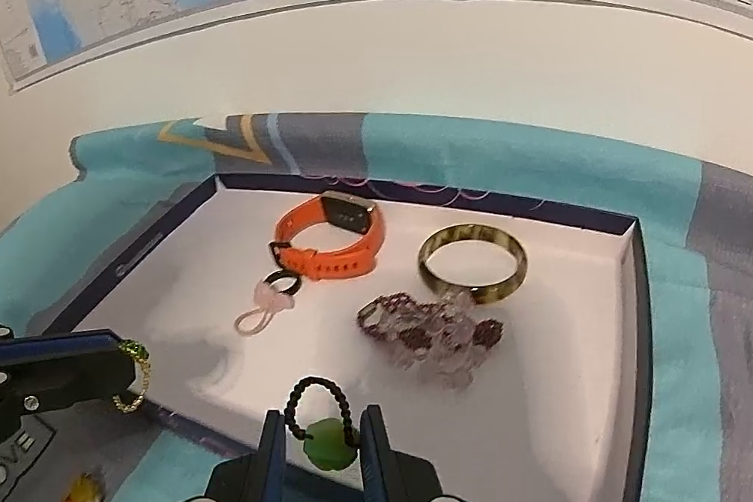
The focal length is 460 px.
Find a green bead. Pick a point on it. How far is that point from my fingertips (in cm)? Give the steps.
Where the fingertips would meet: pixel (321, 438), depth ~ 12.9 cm
Green bead: pixel (326, 449), depth ~ 11.9 cm
Ahead = object depth - fingertip depth = 11.9 - 12.9 = -1.0 cm
Right of the fingertips ~ 0.1 cm
Down from the fingertips ~ 0.0 cm
Straight-line distance = sqrt(ahead**2 + right**2 + down**2) = sqrt((-1.0)**2 + 0.1**2 + 0.0**2) = 1.0 cm
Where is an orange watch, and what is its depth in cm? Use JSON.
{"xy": [352, 212], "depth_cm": 28.2}
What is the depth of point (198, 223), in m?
0.32
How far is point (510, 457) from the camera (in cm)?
16.5
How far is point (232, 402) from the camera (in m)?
0.21
